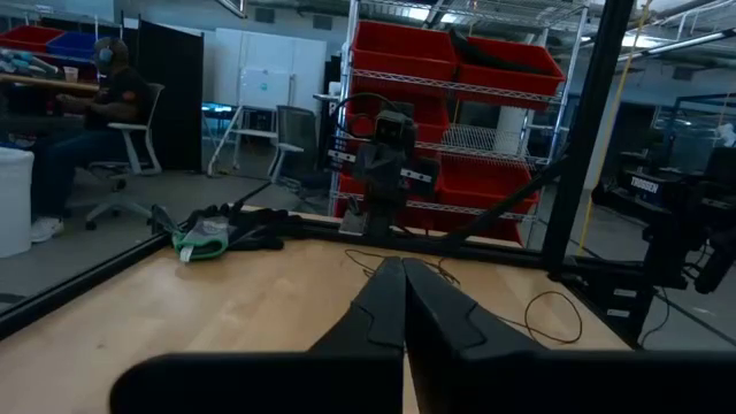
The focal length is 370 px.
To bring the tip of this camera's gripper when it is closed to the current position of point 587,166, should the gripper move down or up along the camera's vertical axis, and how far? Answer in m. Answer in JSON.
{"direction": "up", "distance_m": 0.103}

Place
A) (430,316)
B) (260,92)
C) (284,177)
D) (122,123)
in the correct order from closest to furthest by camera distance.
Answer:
(430,316)
(122,123)
(284,177)
(260,92)

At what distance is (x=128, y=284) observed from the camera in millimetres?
502

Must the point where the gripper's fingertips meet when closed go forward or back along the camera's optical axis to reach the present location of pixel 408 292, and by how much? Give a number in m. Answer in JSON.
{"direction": "back", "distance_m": 0.026}

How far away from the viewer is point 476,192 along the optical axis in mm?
2081

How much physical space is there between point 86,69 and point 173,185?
3.835ft

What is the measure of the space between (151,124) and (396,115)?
259.9 cm

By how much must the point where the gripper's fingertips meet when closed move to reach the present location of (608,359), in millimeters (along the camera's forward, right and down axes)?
(-74, 13, -5)

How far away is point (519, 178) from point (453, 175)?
1.172 ft

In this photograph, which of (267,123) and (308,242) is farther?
(267,123)

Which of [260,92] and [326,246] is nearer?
[326,246]

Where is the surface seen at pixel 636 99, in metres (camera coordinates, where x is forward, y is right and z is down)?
(4.456, 3.217, -1.339)

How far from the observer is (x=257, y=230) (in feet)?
2.332

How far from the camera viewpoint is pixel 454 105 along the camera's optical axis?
2142 mm

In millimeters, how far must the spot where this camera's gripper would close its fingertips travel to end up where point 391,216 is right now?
656

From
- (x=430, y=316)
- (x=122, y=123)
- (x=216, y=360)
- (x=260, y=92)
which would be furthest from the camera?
(x=260, y=92)

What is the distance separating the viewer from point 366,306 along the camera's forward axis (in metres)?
0.074

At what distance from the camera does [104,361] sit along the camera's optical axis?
0.359 meters

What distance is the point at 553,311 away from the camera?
59.8 centimetres

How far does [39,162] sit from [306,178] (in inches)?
65.39

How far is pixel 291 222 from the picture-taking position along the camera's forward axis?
77.8cm

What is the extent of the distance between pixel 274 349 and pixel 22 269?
2328mm

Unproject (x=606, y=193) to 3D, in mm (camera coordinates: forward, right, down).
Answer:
(949, 606, -42)

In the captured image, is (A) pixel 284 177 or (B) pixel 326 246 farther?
(A) pixel 284 177

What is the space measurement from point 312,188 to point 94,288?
251.5 centimetres

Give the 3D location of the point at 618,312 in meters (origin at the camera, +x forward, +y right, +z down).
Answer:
(0.776, 0.521, 0.215)

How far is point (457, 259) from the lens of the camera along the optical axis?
0.776m
